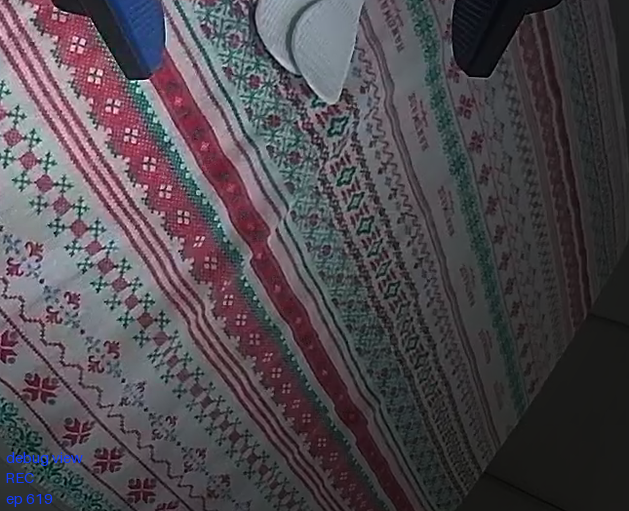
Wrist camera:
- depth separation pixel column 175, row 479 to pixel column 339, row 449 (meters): 0.087
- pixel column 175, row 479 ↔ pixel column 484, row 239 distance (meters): 0.285
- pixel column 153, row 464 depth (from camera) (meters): 0.287
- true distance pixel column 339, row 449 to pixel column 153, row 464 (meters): 0.139
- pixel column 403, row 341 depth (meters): 0.409
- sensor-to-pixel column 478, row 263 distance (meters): 0.448
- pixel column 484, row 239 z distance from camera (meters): 0.448
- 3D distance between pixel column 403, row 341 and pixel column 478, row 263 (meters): 0.092
